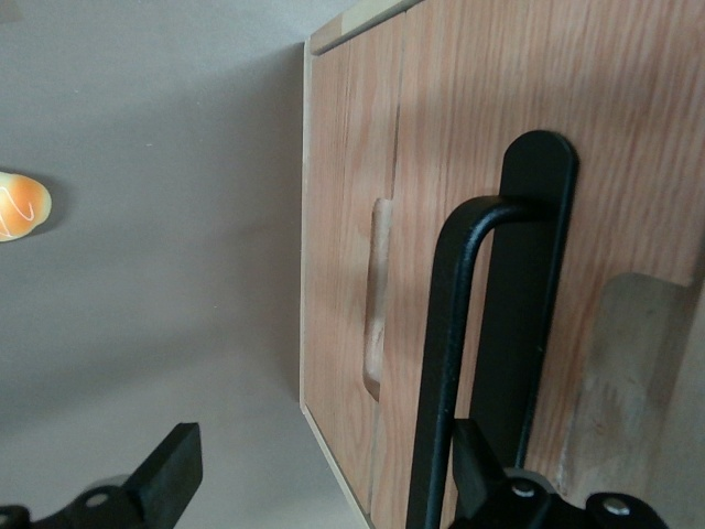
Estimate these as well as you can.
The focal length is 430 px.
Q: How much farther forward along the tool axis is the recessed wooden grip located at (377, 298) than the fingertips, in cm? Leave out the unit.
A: 10.5
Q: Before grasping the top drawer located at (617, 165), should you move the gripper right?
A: Yes.
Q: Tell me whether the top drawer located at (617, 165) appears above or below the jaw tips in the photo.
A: Above.
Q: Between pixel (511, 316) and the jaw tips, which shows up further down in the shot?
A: The jaw tips.
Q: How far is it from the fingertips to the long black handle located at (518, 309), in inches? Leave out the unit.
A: 3.2
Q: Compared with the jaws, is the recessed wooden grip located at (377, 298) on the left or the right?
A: right
